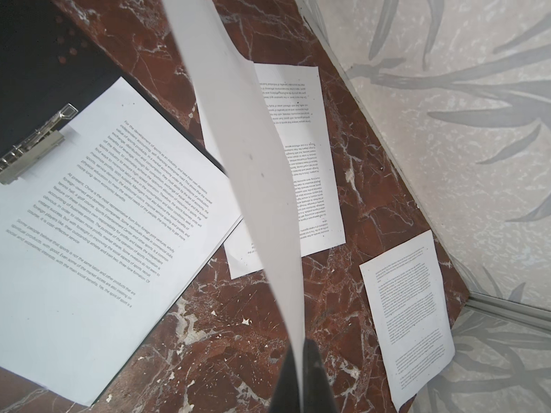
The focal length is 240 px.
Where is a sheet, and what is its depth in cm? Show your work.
Position in the image: (403, 275)
Edge pixels: (395, 247), (428, 380)
Size in pixels = sqrt((428 - 395)**2 + (380 - 247)**2) = 137 px
Physical size ~ 29.5 cm
Distance = focal length * physical size / size in pixels = 240 * 29.5 / 137 = 51.7 cm
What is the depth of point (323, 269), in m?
0.42
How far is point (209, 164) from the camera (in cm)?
33.8
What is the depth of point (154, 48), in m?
0.32
